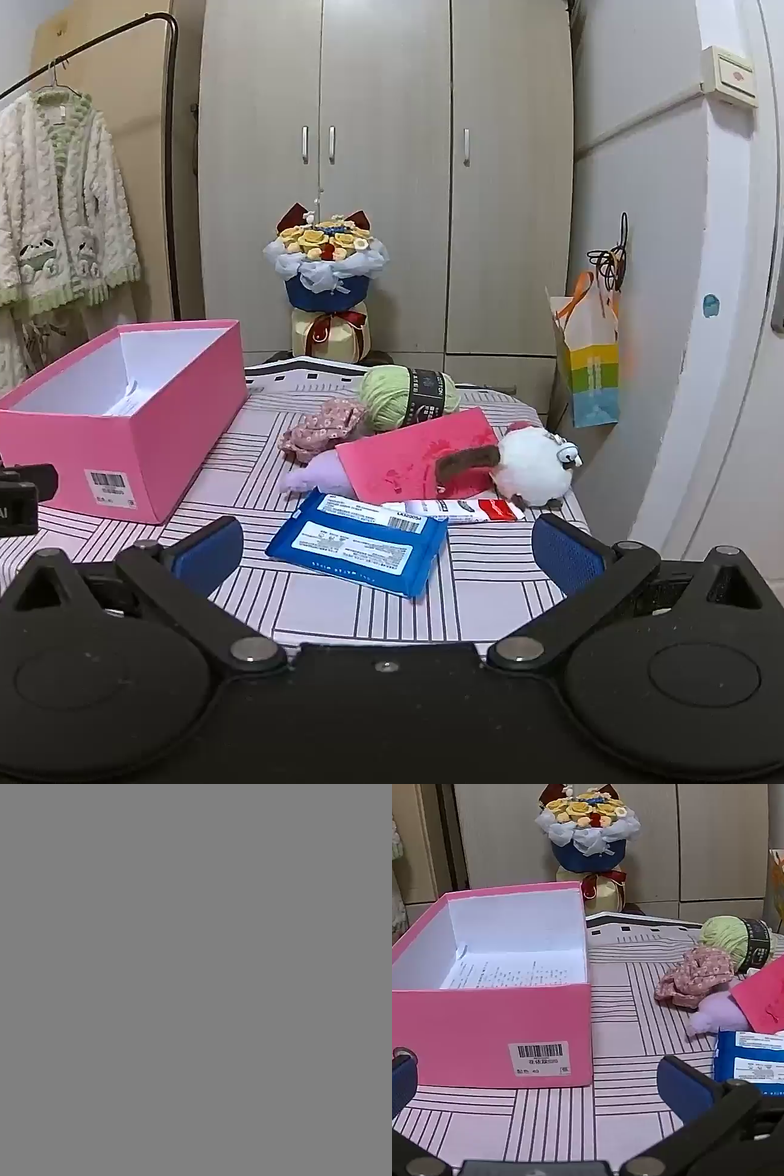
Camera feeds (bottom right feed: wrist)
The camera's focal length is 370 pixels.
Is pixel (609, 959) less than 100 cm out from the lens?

Yep.

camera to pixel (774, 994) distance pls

40.6 cm.

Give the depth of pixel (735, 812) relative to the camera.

111.4 cm.

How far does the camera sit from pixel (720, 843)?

116.4 cm.

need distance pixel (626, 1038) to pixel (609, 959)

17.9 cm.

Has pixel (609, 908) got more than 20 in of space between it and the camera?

Yep.

